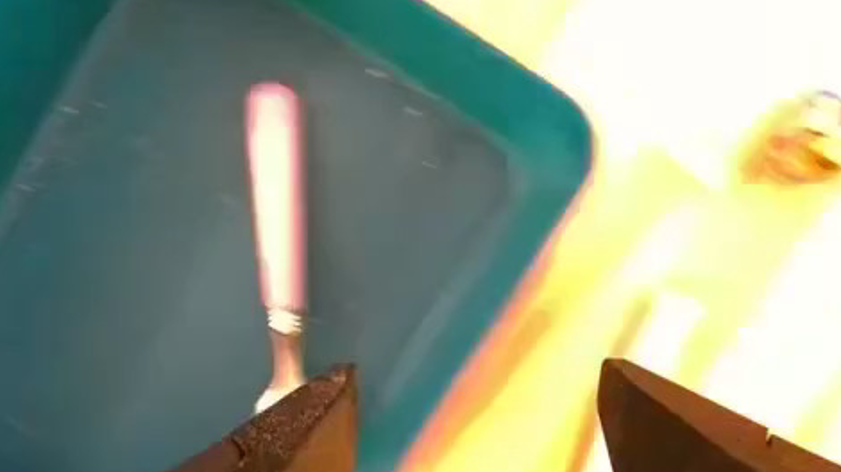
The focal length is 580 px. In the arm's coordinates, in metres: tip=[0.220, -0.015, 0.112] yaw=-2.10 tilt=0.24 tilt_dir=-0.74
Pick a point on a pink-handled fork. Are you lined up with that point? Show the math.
Pink-handled fork: pixel (274, 206)
Where the gripper would land: (438, 293)
Offset right in the picture ≈ -0.063 m
Offset up in the picture ≈ 0.035 m
Picture right, in the arm's axes = (cos(yaw), sin(yaw)) = (cos(-2.10), sin(-2.10)) = (-0.505, -0.863)
Picture up, in the arm's axes = (-sin(yaw), cos(yaw)) = (0.863, -0.505)
Move = offset right × picture right + offset up × picture up = -0.063 × (-0.505, -0.863) + 0.035 × (0.863, -0.505) = (0.062, 0.037) m
Target = tip + move = (0.220, -0.015) + (0.062, 0.037) = (0.282, 0.022) m
Length of the move = √(0.062² + 0.037²) = 0.072 m
Lined up (within 0.02 m)? 0.072 ≥ 0.02, so no
